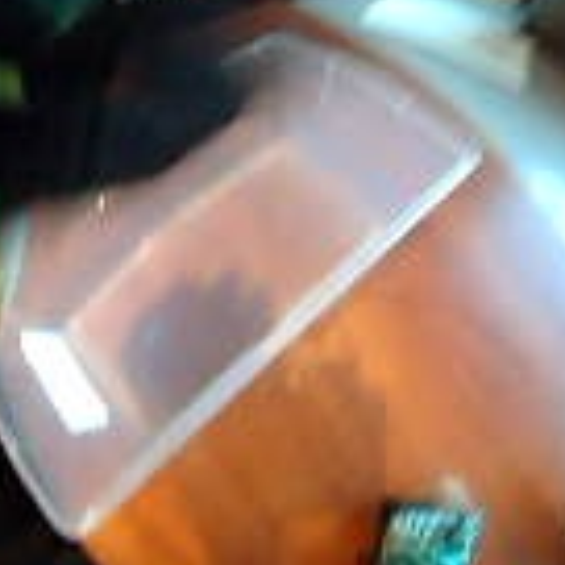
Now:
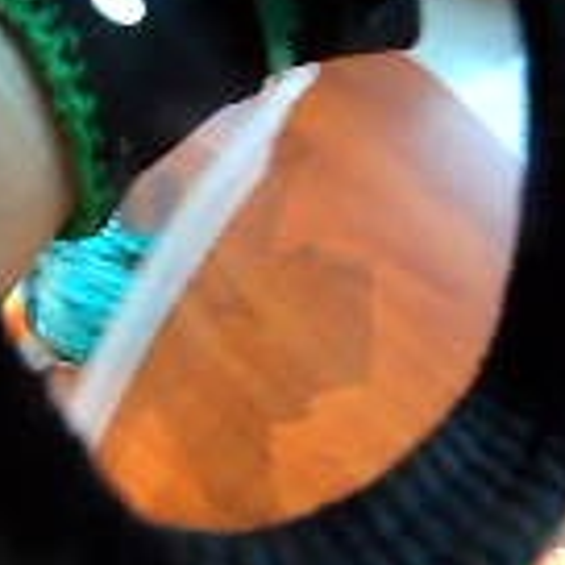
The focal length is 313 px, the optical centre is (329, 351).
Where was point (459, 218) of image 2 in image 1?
[561, 325]
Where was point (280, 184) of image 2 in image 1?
[420, 261]
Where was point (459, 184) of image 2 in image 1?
[562, 296]
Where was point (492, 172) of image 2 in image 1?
out of view
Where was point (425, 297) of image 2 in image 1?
[530, 388]
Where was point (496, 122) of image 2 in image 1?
out of view
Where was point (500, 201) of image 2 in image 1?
out of view
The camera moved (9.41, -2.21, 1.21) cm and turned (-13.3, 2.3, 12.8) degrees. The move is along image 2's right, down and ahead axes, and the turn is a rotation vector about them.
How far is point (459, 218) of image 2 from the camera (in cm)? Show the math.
Same point in image 1: (561, 325)
Lens distortion: too large to triangulate
Estimated depth ≈ 25.7 cm
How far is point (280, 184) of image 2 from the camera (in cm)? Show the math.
Same point in image 1: (420, 261)
Lens distortion: too large to triangulate
Estimated depth ≈ 26.0 cm
